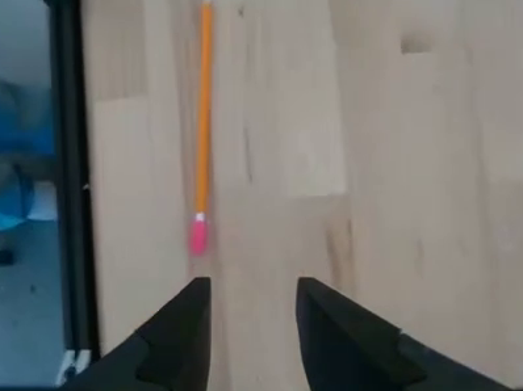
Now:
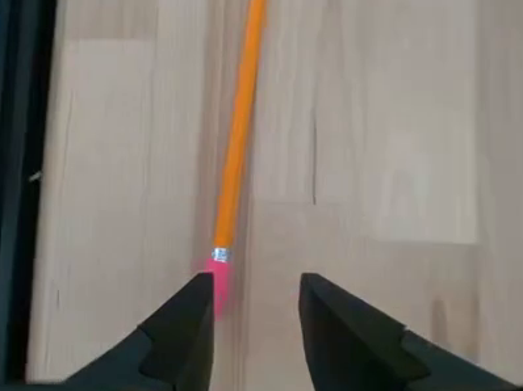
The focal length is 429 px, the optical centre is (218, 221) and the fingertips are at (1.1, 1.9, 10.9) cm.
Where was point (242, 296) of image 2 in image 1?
[216, 242]
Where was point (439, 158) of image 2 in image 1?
[320, 143]
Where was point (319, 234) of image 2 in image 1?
[256, 198]
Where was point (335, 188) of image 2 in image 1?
[262, 169]
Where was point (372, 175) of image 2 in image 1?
[283, 159]
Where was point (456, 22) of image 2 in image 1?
[324, 61]
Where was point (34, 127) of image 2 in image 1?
[82, 157]
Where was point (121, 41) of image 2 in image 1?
[127, 98]
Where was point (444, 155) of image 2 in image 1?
[323, 141]
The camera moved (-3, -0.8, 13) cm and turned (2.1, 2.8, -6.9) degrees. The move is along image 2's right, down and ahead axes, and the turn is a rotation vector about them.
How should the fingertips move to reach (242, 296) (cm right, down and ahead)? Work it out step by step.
Match in image 1: (216, 242)
Lens distortion: small
Corrected for the turn = (216, 242) rotated by (-2.1, -2.8, 6.9) degrees = (192, 256)
Disparity in x = 192 − 242 = -50 px
Pixels from centre = 192 − 218 = -26 px
Depth = (focal length × move right − pixels from centre × move ahead) / disparity = (429 × (-3) − (-26) × 13) / (-50) = (-1287 − (-338)) / (-50) = -949 / (-50) = 19.0 cm
Right of the camera = (x − centre x) × depth / focal length = (242 − 218) × 19.0 / 429 = 1.1 cm
Down from the camera = (y − centre y) × depth / focal length = (296 − 221) × 19.0 / 429 = 3.3 cm
From the fingertips = (right, down, depth) − fingertips = (1.1, 3.3, 19.0) − (1.1, 1.9, 10.9) = (0.0, 1.4, 8.1) cm
Between the fingers? no
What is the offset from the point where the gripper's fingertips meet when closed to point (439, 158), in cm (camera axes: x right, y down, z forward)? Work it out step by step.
Match in image 1: (320, 143)
Lens distortion: small
Corrected for the turn = (320, 143) rotated by (-2.1, -2.8, 6.9) degrees = (305, 171)
Disparity in x = 305 − 439 = -134 px
Pixels from centre = 305 − 218 = 87 px
Depth = (focal length × move right − pixels from centre × move ahead) / disparity = (429 × (-3) − 87 × 13) / (-134) = (-1287 − 1131) / (-134) = -2418 / (-134) = 18.0 cm
Right of the camera = (x − centre x) × depth / focal length = (439 − 218) × 18.0 / 429 = 9.3 cm
Down from the camera = (y − centre y) × depth / focal length = (158 − 221) × 18.0 / 429 = -2.6 cm
From the fingertips = (right, down, depth) − fingertips = (9.3, -2.6, 18.0) − (1.1, 1.9, 10.9) = (8.2, -4.5, 7.1) cm
Between the fingers? no
